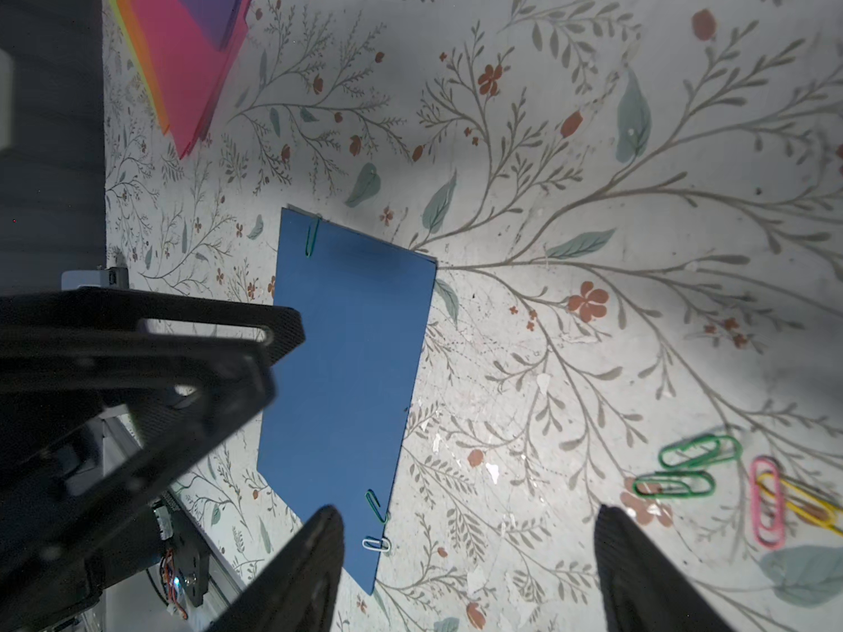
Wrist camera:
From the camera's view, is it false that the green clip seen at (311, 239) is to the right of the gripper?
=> yes
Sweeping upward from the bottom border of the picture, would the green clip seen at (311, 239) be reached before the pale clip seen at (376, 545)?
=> no
